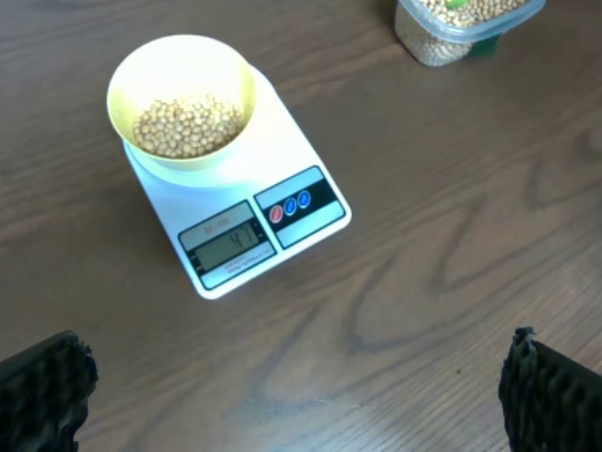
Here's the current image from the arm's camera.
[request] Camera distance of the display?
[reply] roughly 37.3cm
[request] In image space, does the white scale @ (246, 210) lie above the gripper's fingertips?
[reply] yes
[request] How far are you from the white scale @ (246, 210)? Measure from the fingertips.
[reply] roughly 29.1cm
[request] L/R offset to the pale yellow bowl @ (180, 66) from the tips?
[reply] 10.6cm to the left
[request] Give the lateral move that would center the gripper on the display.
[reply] 5.3cm to the left
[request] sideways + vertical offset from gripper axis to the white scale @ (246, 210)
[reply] 4.8cm to the left; 9.6cm down
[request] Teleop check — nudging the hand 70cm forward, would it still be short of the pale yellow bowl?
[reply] no
